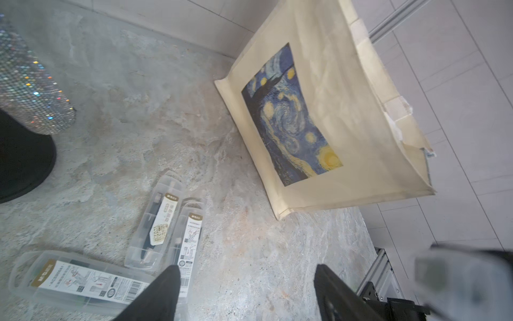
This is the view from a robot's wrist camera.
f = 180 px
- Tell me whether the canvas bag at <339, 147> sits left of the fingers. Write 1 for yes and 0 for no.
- 0
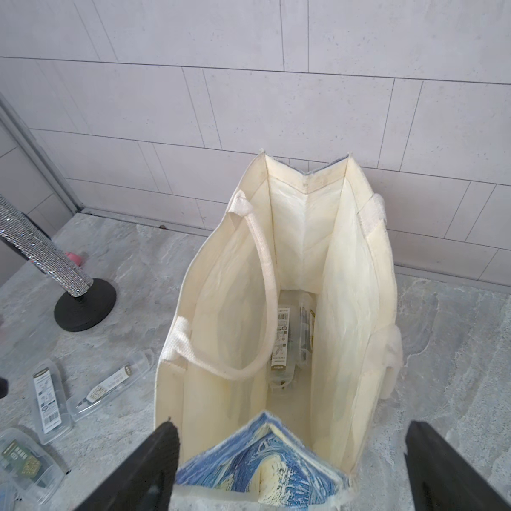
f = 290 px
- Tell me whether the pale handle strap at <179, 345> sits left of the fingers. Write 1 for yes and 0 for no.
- 1
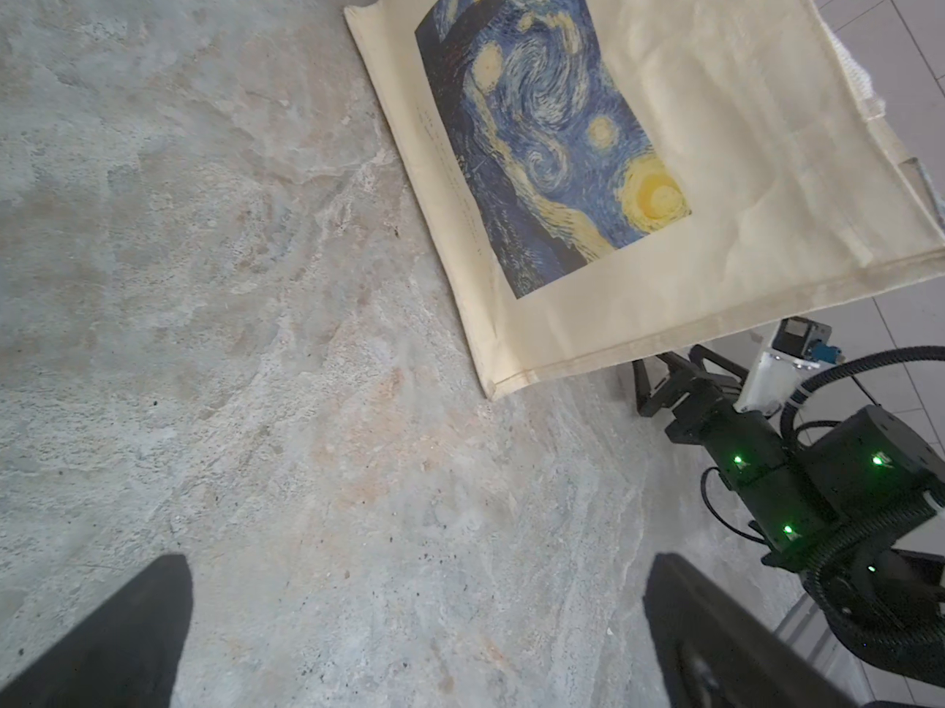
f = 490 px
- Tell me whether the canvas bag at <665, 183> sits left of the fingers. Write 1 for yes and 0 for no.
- 0
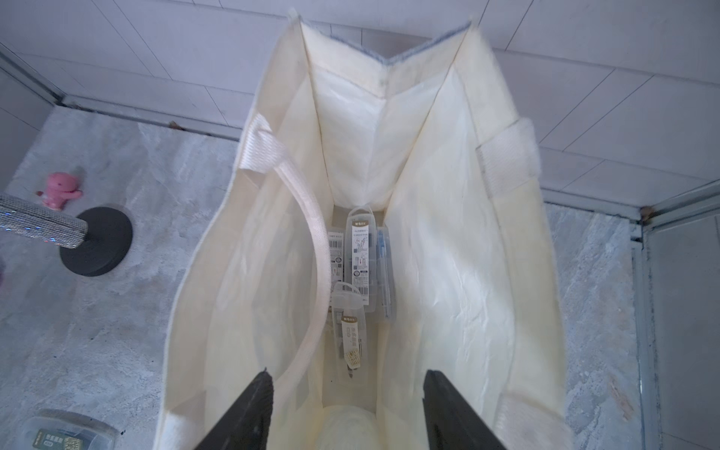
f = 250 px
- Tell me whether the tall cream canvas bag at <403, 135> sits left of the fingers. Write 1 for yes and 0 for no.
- 0
